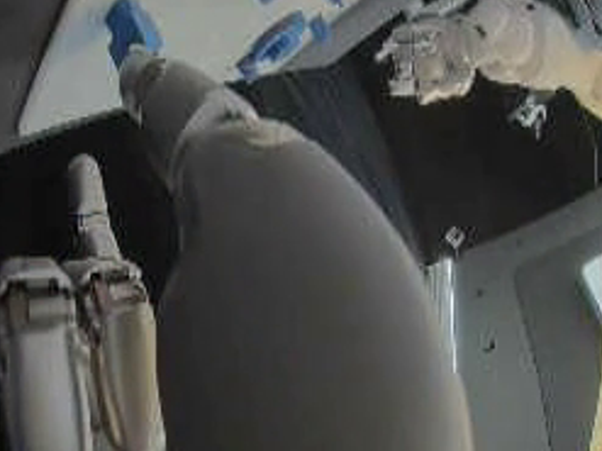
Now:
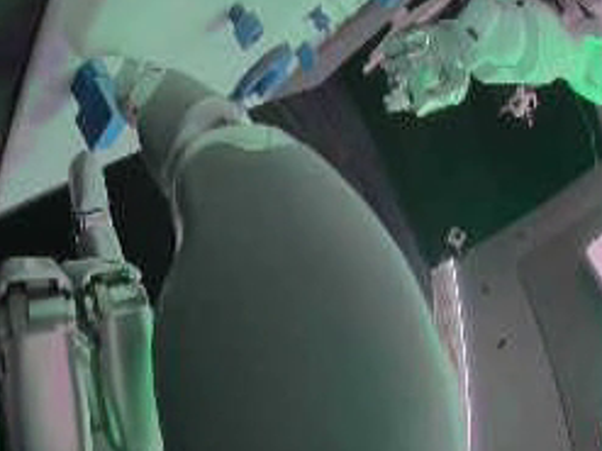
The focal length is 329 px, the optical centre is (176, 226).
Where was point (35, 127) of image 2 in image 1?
[69, 55]
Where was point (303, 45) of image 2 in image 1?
[317, 17]
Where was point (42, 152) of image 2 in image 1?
[74, 78]
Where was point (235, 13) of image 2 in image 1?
out of view
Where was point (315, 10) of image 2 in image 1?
out of view
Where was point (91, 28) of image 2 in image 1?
out of view
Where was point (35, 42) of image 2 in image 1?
out of view
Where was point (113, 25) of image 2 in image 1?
out of view
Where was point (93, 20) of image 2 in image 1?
out of view
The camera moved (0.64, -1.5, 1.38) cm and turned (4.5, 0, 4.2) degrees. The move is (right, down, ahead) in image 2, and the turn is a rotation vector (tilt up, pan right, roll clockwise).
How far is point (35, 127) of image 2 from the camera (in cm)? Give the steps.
Match in image 1: (69, 55)
Lens distortion: too large to triangulate
Estimated depth ≈ 13.9 cm
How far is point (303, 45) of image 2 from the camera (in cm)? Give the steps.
Match in image 1: (317, 17)
Lens distortion: too large to triangulate
Estimated depth ≈ 31.7 cm
